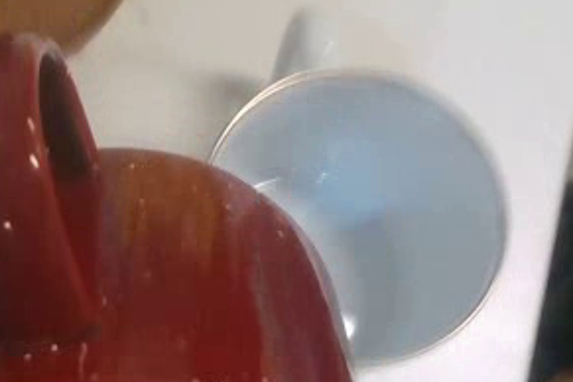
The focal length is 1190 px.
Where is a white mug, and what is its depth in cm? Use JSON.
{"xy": [386, 178], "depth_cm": 46.3}
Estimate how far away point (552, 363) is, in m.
0.820
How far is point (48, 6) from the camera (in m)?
0.505
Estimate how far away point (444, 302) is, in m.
0.443
